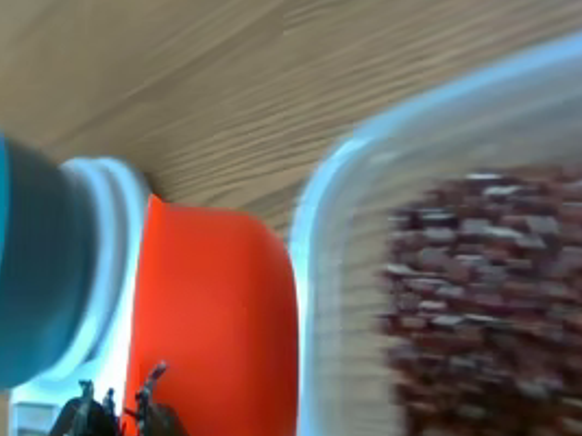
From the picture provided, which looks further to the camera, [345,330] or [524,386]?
[345,330]

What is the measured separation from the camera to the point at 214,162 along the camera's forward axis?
1.316ft

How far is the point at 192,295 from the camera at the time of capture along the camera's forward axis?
117mm

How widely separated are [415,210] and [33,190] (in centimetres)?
22.0

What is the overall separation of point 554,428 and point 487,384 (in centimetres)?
1.9

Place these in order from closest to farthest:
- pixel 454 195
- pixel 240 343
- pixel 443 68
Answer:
pixel 240 343, pixel 454 195, pixel 443 68

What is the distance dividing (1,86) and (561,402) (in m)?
0.701

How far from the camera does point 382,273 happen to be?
236 mm

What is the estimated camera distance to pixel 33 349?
0.373 metres

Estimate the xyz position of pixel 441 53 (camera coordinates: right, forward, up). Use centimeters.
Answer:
(5.9, 30.0, 6.7)

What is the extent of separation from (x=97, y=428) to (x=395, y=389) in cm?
15.8

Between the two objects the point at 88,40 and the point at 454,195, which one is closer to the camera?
the point at 454,195

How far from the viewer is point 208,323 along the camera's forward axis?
11.5cm

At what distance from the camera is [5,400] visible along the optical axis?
0.543 meters

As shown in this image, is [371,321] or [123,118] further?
[123,118]

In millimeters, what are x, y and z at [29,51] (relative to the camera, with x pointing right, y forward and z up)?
(-271, 696, 174)

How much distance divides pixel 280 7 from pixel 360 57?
77mm

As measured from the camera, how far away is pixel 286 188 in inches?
13.78

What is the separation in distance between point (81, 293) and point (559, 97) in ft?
0.921

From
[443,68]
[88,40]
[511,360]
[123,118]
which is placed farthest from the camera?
[88,40]

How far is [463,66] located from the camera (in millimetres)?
291

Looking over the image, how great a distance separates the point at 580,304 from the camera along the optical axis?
19.8 cm

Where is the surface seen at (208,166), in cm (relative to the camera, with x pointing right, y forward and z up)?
(-4.8, 40.4, 2.9)
